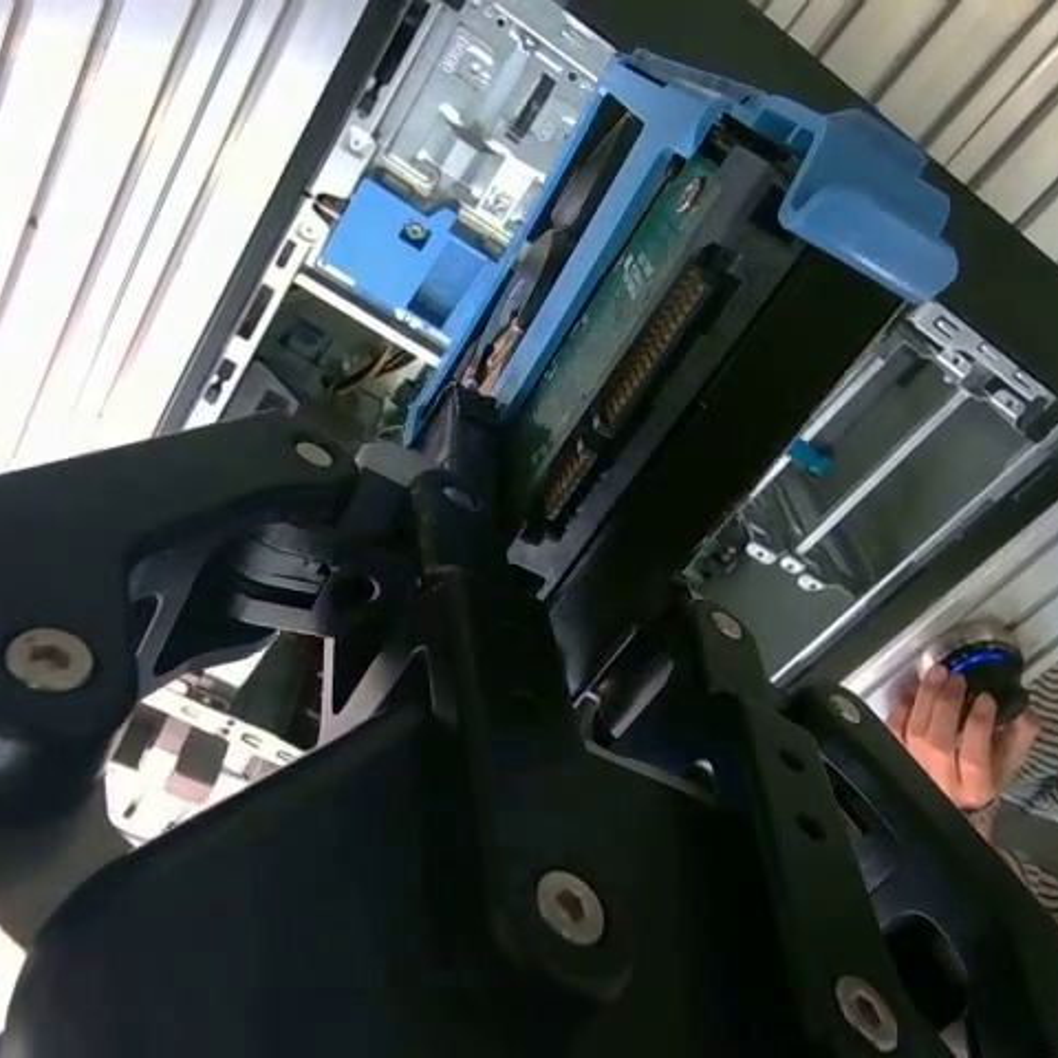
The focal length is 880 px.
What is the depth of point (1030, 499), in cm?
39.4
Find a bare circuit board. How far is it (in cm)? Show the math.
Location: (655, 287)
Opposite edges: (518, 504), (719, 188)
Apparent span = sqrt((719 - 518)**2 + (504 - 188)**2) = 375 px
Real span ~ 5.3 cm
Depth = focal length * real span / apparent span = 880 * 5.3 / 375 = 12.4 cm
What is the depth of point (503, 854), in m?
0.066
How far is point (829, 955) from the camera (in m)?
0.072
